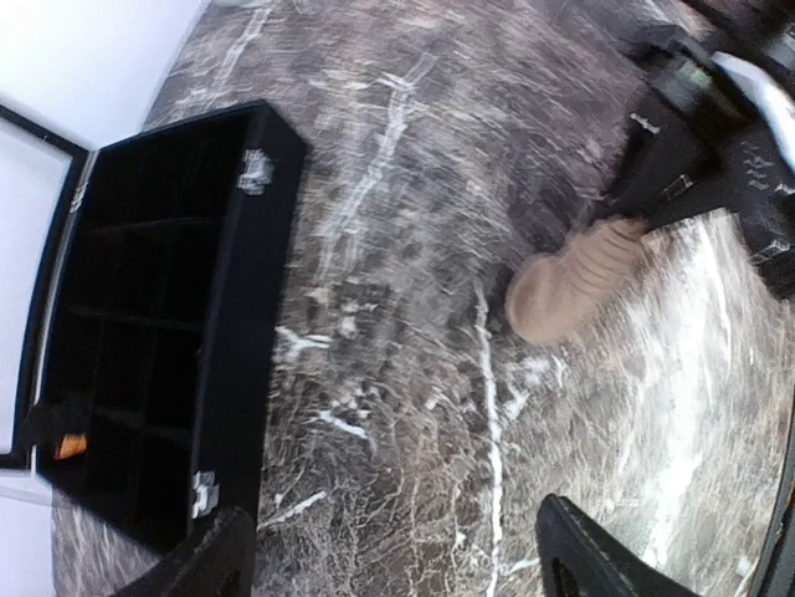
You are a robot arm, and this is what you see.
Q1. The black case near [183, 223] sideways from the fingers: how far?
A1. 0.171 m left

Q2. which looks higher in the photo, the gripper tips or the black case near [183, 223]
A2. the black case near [183, 223]

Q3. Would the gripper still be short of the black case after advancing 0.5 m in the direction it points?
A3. no

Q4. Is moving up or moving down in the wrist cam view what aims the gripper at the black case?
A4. up

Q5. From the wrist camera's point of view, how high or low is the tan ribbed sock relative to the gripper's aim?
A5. 0.006 m up

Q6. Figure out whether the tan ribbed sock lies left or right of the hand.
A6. right

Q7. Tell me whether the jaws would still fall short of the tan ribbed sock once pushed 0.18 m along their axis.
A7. no

